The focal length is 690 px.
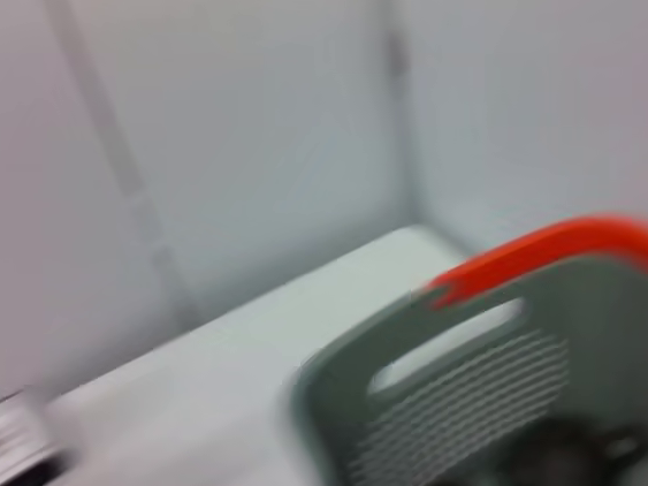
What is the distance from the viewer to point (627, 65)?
0.510 m

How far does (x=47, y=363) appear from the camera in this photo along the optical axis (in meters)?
0.770

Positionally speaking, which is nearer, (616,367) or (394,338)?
(394,338)

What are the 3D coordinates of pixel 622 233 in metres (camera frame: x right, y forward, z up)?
(0.188, 0.438, 0.006)

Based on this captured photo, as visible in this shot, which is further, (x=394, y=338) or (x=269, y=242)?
(x=269, y=242)

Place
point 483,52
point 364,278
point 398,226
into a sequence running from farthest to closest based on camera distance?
point 398,226, point 364,278, point 483,52

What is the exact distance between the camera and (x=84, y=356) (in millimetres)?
789

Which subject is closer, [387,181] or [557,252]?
[557,252]

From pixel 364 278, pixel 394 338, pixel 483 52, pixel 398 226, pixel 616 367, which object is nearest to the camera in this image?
pixel 394 338

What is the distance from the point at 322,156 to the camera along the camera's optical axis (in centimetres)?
80.8

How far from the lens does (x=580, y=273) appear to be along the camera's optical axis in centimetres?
45.9

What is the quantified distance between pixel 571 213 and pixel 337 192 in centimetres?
29.5

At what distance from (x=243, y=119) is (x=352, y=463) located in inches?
16.22

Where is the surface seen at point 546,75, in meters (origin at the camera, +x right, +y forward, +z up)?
(0.189, 0.594, 0.142)

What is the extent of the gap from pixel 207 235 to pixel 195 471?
27.7 centimetres

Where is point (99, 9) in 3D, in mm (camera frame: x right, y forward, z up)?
(-199, 638, 207)

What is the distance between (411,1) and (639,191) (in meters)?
0.308

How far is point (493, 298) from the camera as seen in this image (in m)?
0.455

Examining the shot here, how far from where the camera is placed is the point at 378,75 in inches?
30.86

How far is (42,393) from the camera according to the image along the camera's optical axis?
77.0 centimetres

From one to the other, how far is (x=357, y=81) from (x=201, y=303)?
31.5 centimetres

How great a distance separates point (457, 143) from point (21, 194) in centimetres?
44.6

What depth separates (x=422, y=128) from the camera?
0.809 m
